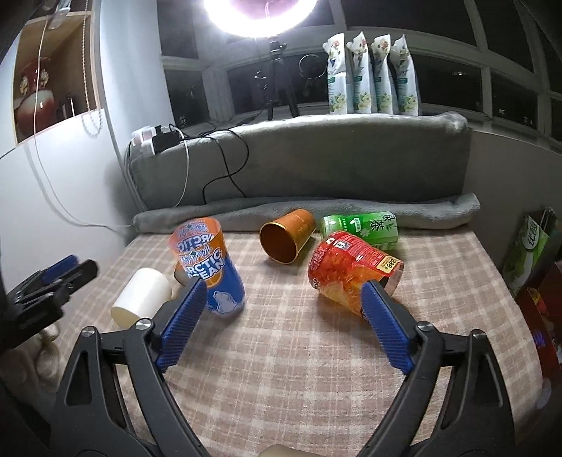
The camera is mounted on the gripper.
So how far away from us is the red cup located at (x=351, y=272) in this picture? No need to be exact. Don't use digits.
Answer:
Two hundred sixteen millimetres
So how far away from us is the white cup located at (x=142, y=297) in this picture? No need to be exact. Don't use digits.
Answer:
Two hundred thirty-two millimetres
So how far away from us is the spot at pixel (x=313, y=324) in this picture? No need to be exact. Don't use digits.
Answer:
Two hundred forty-six millimetres
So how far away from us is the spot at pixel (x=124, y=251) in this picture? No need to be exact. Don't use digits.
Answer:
Four hundred sixty-three millimetres
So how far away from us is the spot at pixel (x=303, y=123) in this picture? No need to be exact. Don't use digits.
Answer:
Three hundred sixty-nine millimetres
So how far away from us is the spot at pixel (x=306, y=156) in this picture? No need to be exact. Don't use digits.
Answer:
Three hundred ninety-four millimetres
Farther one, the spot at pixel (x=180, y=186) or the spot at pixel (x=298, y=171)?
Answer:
The spot at pixel (x=180, y=186)
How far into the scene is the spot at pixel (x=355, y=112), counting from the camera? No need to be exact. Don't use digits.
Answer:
Four hundred ninety-four millimetres
